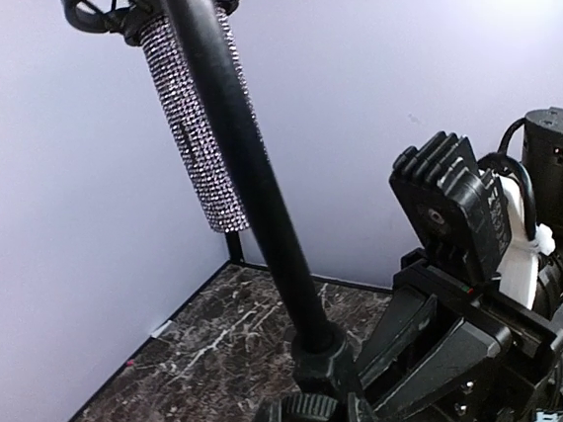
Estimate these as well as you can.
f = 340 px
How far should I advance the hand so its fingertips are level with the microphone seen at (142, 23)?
That'd be 63 millimetres.
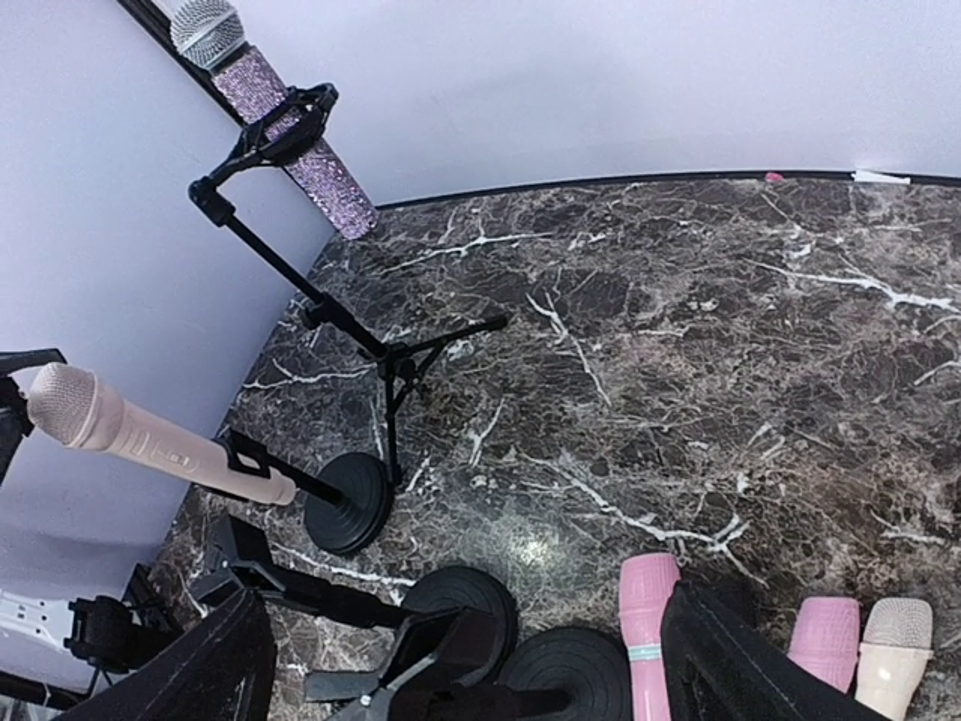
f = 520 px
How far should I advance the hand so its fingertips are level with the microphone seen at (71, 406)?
That'd be 131 millimetres.
